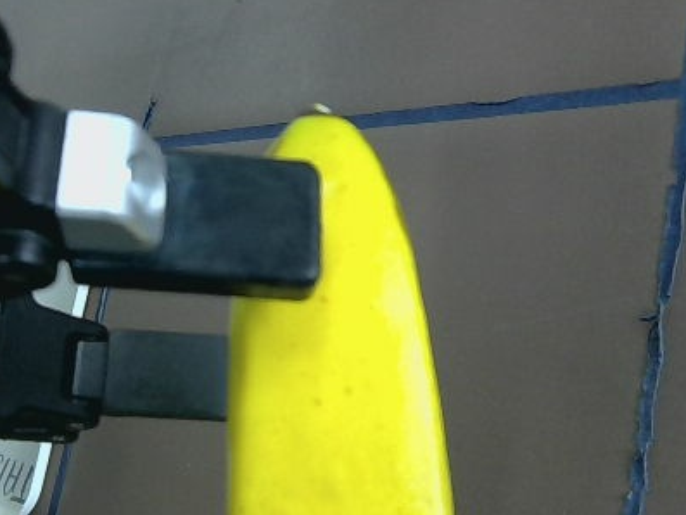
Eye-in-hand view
Query: how far away is the spot at (666, 130) from the camera in this shot
Round it.
Result: About 40 cm
Query: Which of these is closer to the viewer: the spot at (21, 445) or the spot at (660, 203)?
Result: The spot at (660, 203)
Query: Could you estimate how far the spot at (287, 362) is from the camera? Round it.
Result: About 14 cm
Query: Need depth of the spot at (429, 493) from the camera. Round it.
Result: About 13 cm
Query: Calculate the distance from the spot at (660, 203) to the spot at (666, 130). Round it.
Result: About 4 cm
